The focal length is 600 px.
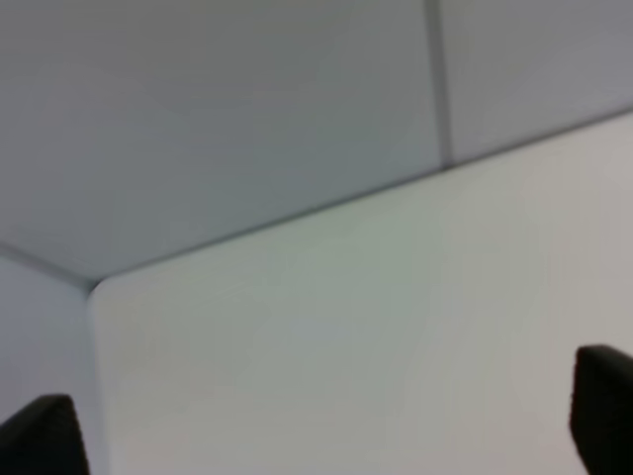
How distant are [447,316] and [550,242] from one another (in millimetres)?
110

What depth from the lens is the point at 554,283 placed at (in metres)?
0.514

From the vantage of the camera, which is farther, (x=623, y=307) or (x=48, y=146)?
(x=623, y=307)

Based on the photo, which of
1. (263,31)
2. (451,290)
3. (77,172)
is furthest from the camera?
(451,290)

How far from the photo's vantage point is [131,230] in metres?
0.549

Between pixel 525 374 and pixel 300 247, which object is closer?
pixel 525 374

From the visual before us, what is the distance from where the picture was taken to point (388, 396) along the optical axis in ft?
1.682

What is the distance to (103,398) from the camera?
582mm

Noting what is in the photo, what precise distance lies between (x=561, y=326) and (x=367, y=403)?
17.3 centimetres

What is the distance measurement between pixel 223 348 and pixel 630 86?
43.0cm

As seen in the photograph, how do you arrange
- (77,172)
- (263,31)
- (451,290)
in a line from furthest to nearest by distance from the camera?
(451,290) > (77,172) > (263,31)

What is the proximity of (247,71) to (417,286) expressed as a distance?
0.255 m

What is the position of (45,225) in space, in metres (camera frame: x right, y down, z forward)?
(-0.227, -0.007, 0.510)

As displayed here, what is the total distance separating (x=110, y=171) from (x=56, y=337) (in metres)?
0.195

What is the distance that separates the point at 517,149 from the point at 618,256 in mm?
132

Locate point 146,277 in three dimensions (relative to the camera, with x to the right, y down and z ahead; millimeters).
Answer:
(-174, 45, 623)

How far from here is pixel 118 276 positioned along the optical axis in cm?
63.2

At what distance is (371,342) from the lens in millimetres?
534

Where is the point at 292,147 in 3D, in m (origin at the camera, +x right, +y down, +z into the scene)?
(-0.019, -0.069, 0.486)

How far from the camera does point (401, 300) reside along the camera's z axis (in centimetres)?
54.2

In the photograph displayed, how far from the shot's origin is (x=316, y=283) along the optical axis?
570mm

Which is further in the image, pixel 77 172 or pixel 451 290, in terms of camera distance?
pixel 451 290

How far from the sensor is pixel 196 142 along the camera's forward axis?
17.72 inches
